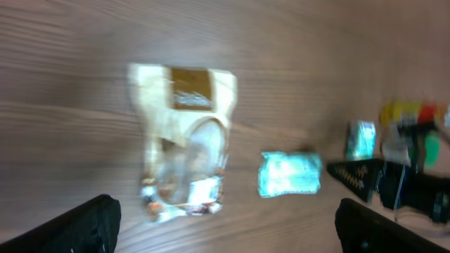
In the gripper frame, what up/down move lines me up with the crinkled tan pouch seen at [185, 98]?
1.2 inches down
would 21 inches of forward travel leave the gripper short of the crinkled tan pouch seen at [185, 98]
No
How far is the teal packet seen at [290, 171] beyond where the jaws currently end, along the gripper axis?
10.6 inches
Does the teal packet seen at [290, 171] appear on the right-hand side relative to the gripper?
Yes
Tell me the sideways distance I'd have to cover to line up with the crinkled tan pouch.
2.2 inches to the left
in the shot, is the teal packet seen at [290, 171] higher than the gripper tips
Yes
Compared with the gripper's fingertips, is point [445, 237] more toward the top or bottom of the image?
Bottom
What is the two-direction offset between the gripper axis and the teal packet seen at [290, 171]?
4.6 inches to the right; 7.3 inches down
